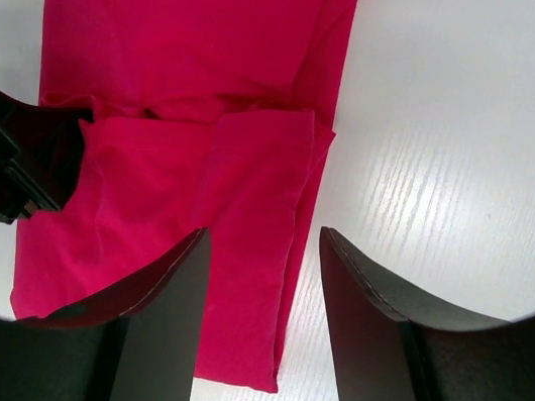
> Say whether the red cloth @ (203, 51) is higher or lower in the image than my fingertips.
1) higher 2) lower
1
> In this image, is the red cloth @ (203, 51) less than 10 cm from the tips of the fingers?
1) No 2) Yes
1
